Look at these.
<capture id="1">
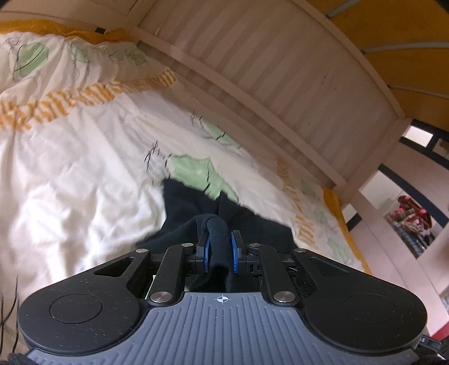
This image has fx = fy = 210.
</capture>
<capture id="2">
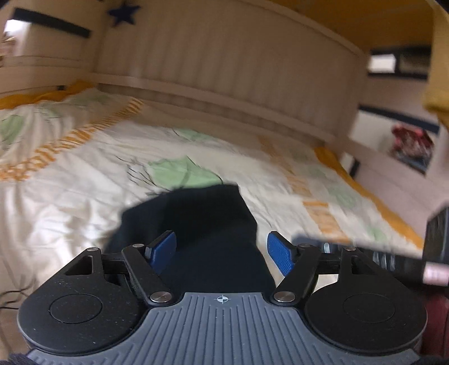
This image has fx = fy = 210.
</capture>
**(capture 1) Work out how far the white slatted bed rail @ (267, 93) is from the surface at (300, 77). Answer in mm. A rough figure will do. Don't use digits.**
Two hundred thirty-five millimetres.

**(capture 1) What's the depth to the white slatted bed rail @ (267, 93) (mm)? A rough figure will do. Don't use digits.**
One thousand one hundred thirty-one millimetres.

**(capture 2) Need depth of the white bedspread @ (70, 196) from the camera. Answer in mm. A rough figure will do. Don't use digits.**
Three hundred twenty-five millimetres.

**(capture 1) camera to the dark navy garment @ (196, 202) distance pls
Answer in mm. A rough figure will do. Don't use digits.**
Four hundred four millimetres.

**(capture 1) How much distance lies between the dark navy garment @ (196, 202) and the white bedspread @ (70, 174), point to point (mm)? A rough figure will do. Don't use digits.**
Two hundred thirty-eight millimetres.

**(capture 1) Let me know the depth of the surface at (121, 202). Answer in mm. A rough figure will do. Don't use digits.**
Two hundred ninety-two millimetres.

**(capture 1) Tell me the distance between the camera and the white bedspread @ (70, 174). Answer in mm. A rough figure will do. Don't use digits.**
Two hundred fifty-three millimetres.

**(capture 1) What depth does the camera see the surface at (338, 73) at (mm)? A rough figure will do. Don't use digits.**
One thousand twenty millimetres.

